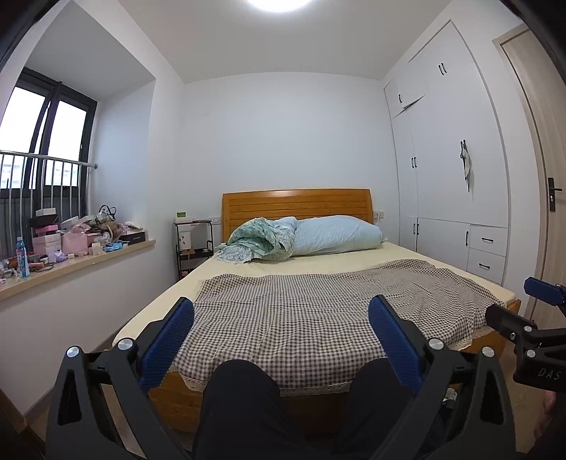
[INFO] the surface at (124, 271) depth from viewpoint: 4.5 ft.
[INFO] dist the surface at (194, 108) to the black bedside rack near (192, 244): 5.7 ft.
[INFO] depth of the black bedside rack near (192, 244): 7.4 ft.
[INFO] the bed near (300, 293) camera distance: 3.2 ft.
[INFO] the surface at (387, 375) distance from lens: 1.1 ft.
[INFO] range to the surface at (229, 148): 7.8 ft.
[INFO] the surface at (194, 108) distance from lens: 7.5 ft.
